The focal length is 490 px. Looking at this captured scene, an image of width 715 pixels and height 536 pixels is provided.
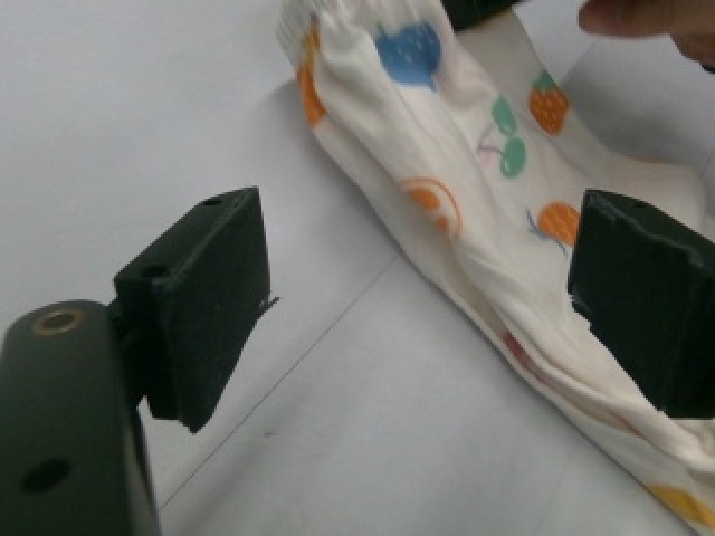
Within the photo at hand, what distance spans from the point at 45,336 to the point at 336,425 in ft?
0.31

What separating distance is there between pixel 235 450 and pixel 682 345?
11.5 cm

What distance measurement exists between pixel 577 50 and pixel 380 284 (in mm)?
207

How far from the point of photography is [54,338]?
0.233 feet

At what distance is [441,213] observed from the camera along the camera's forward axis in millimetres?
165

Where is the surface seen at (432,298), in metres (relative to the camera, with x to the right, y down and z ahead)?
(0.028, 0.011, 0.178)

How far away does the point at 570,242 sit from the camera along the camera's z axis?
205mm

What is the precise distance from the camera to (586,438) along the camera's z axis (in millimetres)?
167

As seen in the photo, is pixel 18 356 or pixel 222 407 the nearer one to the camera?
pixel 18 356

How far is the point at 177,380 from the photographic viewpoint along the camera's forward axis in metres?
0.08

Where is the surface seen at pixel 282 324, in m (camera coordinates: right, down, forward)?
(-0.024, 0.019, 0.159)

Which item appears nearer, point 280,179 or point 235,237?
point 235,237

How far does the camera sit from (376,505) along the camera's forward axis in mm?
141

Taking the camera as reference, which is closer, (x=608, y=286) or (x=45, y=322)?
(x=45, y=322)

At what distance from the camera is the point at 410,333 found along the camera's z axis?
16.9cm

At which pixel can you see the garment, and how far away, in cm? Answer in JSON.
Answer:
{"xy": [447, 168], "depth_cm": 17.1}

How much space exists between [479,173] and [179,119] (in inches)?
4.57

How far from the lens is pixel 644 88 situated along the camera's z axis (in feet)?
0.91
